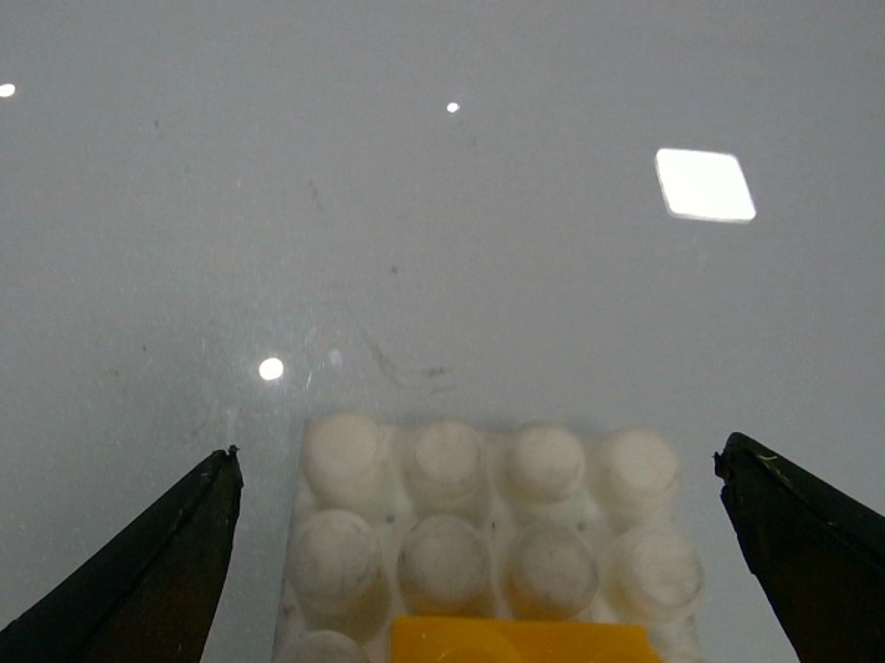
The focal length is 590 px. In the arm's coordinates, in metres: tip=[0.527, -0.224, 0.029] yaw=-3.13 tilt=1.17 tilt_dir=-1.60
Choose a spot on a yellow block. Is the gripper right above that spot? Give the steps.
Yellow block: at (422, 640)
Spot straight below the gripper: (409, 552)
Offset right in the image ≈ 0.000 m
Offset up in the image ≈ -0.024 m
Image right, in the arm's axes = (cos(yaw), sin(yaw)) = (cos(-3.13), sin(-3.13)) = (-1.000, -0.012)
Image up, in the arm's axes = (-sin(yaw), cos(yaw)) = (0.012, -1.000)
Move = offset right * image right + offset up * image up = 0.000 * (-1.000, -0.012) + (-0.024) * (0.012, -1.000) = (0.000, 0.024) m
Goal = tip + move = (0.527, -0.224) + (0.000, 0.024) = (0.527, -0.200) m
Distance to move = sqrt(0.000^2 + 0.024^2) = 0.024 m
Lined up (within 0.02 m)? 0.024 >= 0.02, so no
